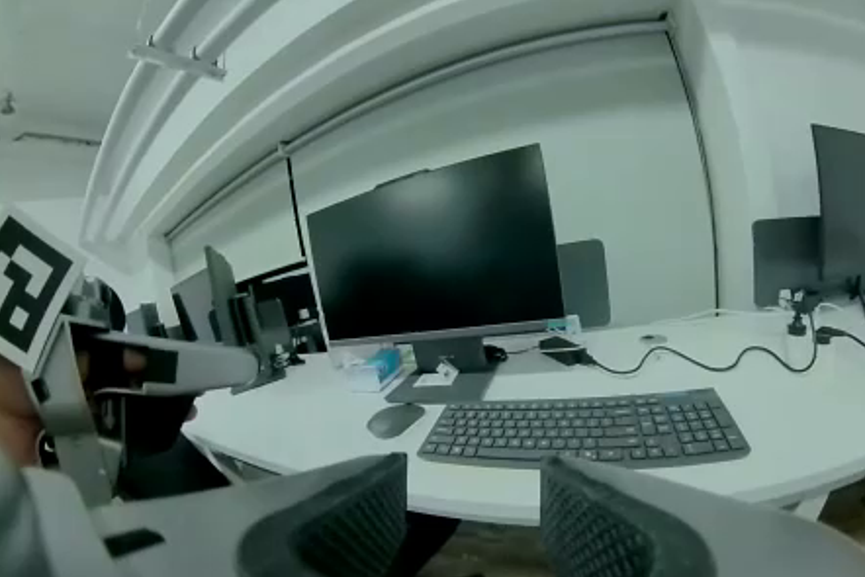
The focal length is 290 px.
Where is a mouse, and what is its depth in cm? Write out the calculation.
Pixel: (394, 415)
Endpoints: (373, 435), (412, 405)
Apparent size = sqrt((412 - 373)^2 + (435 - 405)^2) = 49 px
Real size ≈ 8.6 cm
Distance from the camera = focal length * real size / apparent size = 290 * 8.6 / 49 = 50.9 cm
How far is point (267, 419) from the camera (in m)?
0.575
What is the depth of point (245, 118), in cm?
105.0
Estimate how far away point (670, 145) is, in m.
0.814
